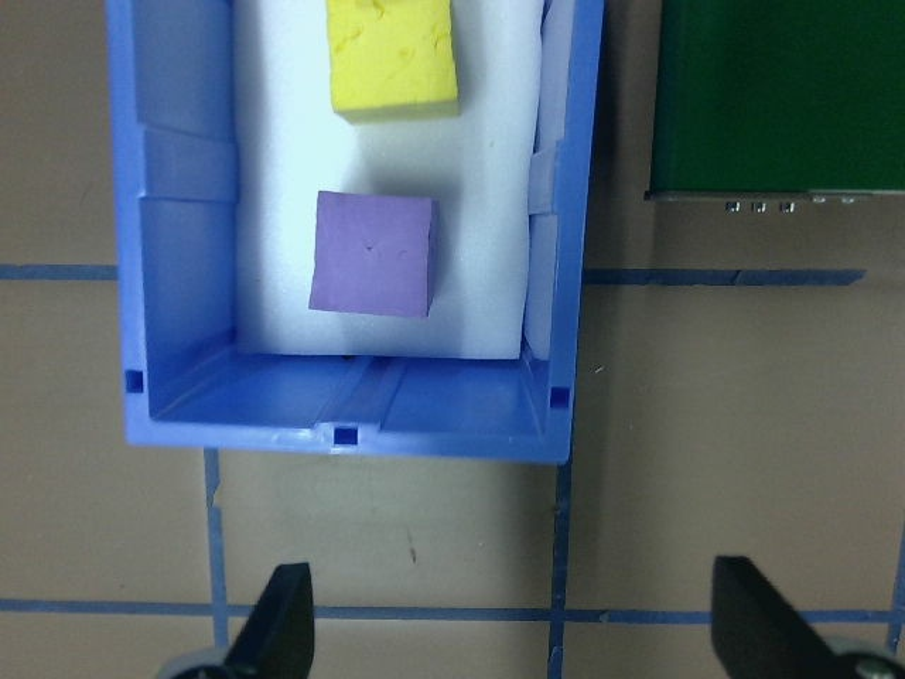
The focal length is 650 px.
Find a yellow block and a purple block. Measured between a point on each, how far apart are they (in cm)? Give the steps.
Yellow block: at (393, 55), depth ≈ 29.4 cm
Purple block: at (371, 256), depth ≈ 31.1 cm
Offset in the image plane ≈ 8.9 cm
Depth offset = 31.1 − 29.4 = 1.7 cm
Distance = √(offset in the image plane² + depth offset²) = √(8.9² + 1.7²) = 9.1 cm
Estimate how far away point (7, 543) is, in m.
0.443
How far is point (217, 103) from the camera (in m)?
0.343
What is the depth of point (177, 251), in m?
0.318
